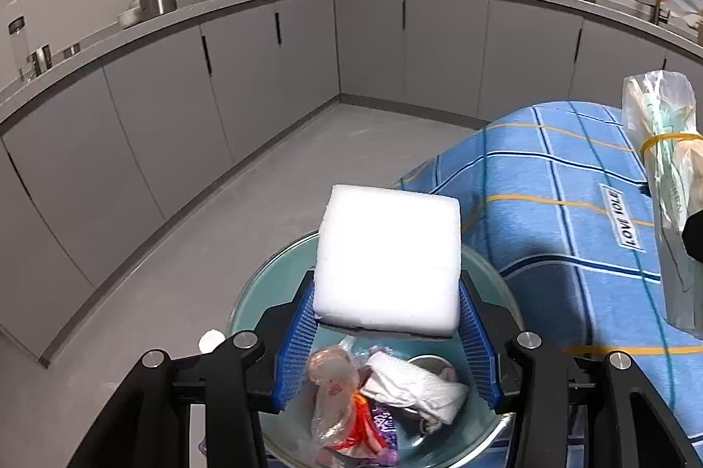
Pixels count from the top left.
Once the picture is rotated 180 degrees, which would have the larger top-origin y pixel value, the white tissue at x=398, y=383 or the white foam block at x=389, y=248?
the white foam block
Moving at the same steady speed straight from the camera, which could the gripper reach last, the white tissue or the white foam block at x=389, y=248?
the white tissue
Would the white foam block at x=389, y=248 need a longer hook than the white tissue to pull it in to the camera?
no
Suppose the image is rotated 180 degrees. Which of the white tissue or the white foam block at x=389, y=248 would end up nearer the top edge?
the white tissue
